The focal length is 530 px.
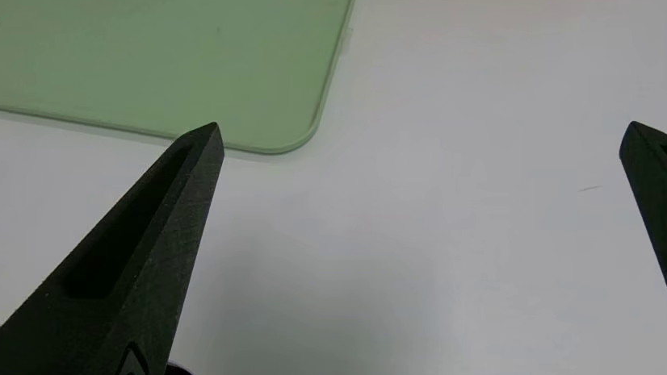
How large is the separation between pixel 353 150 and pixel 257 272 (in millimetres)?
109

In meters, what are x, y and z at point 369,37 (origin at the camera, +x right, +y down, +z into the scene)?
(0.030, -0.125, 0.431)

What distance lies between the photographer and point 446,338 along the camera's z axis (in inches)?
12.29

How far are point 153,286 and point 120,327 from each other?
1.2 cm

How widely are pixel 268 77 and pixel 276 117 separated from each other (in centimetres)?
3.9

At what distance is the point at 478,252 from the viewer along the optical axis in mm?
337

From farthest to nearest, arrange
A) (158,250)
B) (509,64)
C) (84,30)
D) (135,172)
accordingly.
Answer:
(84,30) → (509,64) → (135,172) → (158,250)

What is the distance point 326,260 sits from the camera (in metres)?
0.340

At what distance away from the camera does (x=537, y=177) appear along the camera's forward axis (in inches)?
14.23

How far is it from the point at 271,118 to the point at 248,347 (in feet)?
0.542

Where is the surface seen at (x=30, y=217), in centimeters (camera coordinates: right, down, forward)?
(-20.1, 1.9, 36.5)

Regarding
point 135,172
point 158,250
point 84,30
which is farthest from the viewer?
point 84,30

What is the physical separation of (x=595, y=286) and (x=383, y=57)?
0.759ft

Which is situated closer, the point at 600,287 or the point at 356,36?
the point at 600,287

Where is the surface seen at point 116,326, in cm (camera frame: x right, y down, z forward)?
(-2.9, 1.8, 7.3)

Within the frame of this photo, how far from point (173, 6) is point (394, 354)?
33.9cm

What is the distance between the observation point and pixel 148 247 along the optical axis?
0.085m

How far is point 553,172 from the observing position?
36.2 centimetres

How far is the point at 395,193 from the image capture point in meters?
0.361

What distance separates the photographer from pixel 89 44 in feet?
1.432

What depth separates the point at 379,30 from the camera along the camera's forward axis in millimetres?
434

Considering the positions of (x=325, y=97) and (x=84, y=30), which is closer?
(x=325, y=97)

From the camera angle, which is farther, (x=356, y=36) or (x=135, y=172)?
(x=356, y=36)
